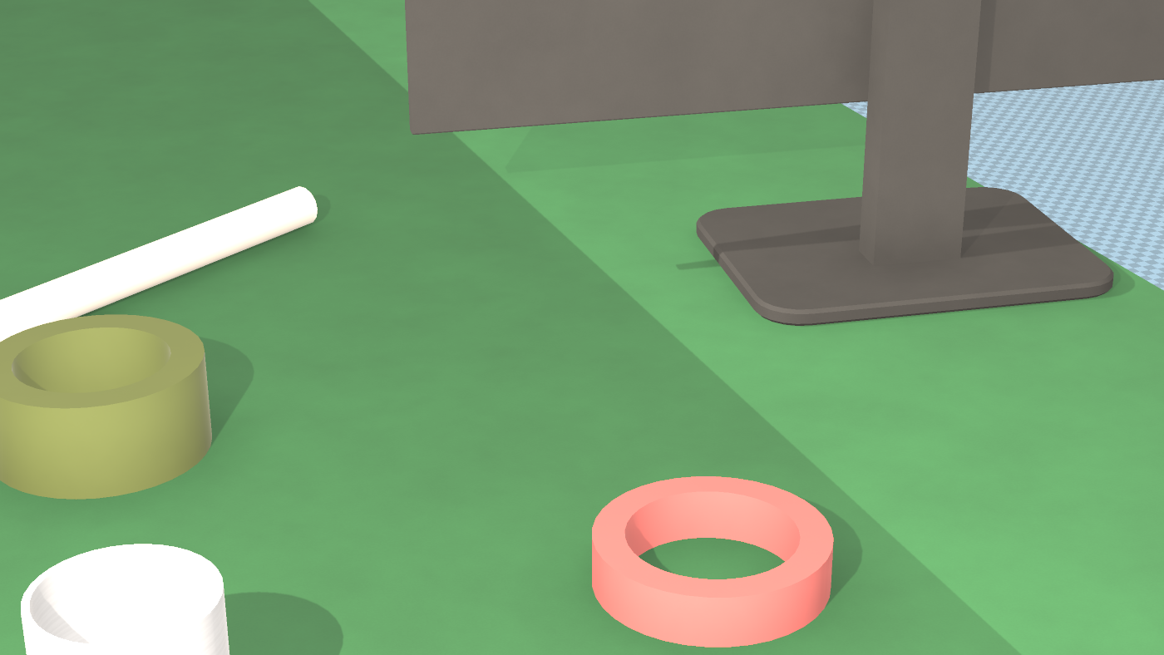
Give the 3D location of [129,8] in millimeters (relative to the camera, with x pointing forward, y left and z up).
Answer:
(1756, 399, 281)

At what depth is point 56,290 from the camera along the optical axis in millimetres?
1114

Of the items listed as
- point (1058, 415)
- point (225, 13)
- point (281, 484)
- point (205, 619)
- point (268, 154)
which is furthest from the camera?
point (225, 13)

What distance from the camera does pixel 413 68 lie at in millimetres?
1096

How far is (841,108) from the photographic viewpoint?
1.489m

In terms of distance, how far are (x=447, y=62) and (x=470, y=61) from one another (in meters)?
0.013

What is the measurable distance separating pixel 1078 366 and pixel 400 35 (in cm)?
78.1

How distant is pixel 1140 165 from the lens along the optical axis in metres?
3.501

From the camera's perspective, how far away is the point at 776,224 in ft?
4.073

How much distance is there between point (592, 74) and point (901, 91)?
17.8 centimetres

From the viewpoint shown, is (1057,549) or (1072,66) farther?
(1072,66)

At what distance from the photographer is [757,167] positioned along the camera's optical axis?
136.9cm

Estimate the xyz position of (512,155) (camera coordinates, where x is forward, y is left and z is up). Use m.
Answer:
(1.393, 0.049, 0.120)

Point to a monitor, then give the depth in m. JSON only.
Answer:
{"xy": [804, 66], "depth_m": 1.147}

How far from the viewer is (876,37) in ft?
3.737

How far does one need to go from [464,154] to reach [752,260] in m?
0.290

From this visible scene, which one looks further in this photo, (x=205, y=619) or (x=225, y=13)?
(x=225, y=13)

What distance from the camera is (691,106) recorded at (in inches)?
44.94
